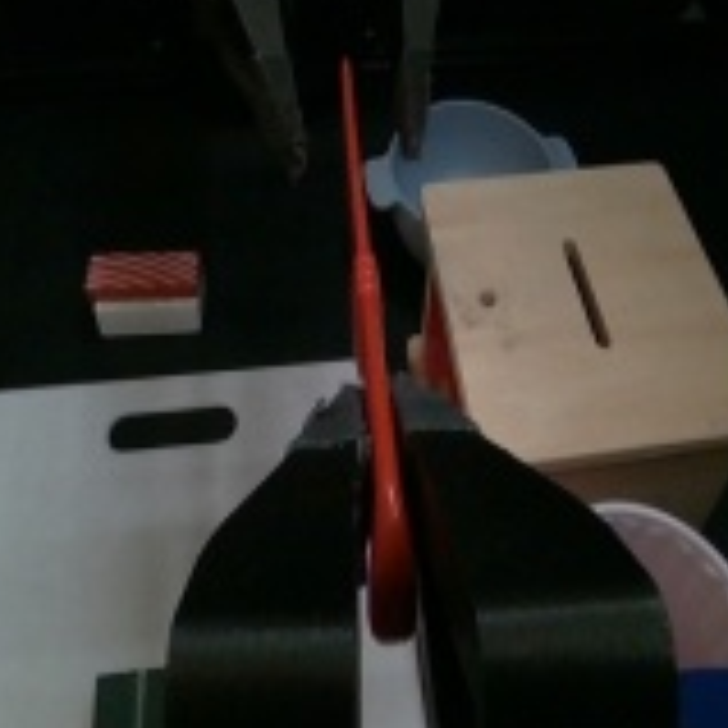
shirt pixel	shirt not visible
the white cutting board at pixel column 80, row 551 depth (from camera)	16.0 in
